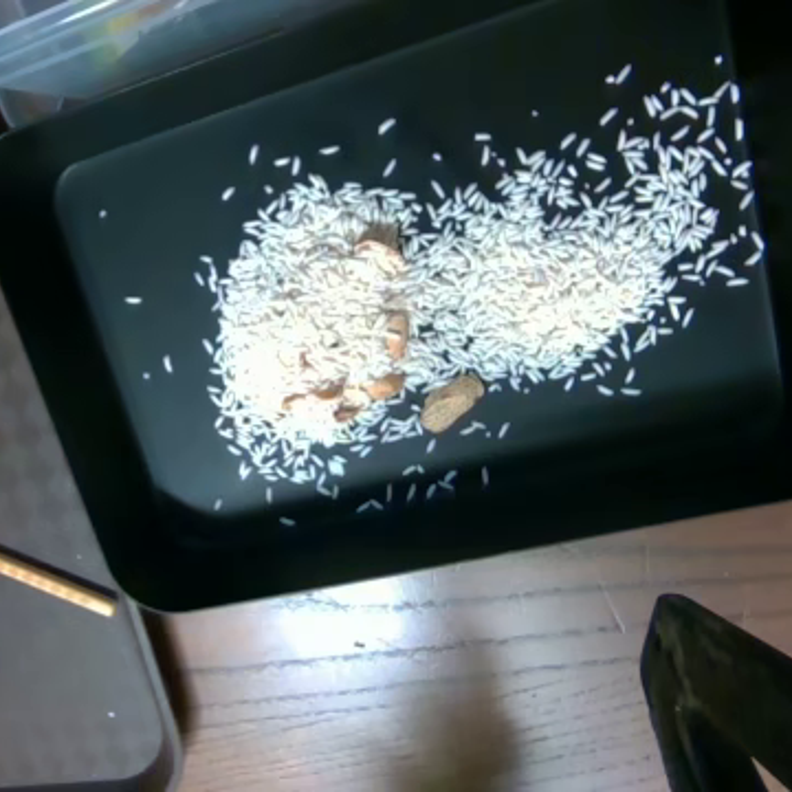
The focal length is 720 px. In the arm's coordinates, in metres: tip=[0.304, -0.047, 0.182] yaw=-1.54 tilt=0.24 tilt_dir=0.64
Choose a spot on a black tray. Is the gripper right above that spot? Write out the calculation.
Black tray: at (746, 430)
Spot straight below the gripper: (378, 373)
Gap right in the picture: about 0.137 m
Gap up in the picture: about -0.017 m
Picture right, in the arm's axes = (cos(yaw), sin(yaw)) = (cos(-1.54), sin(-1.54)) = (0.031, -1.000)
Picture up, in the arm's axes = (-sin(yaw), cos(yaw)) = (1.000, 0.031)
Move = gap right * picture right + gap up * picture up = 0.137 * (0.031, -1.000) + (-0.017) * (1.000, 0.031) = (-0.013, -0.138) m
New position = tip + move = (0.304, -0.047) + (-0.013, -0.138) = (0.291, -0.185) m
Distance to move = sqrt((-0.013)^2 + (-0.138)^2) = 0.139 m
Lined up (within 0.02 m)? 0.139 >= 0.02, so no
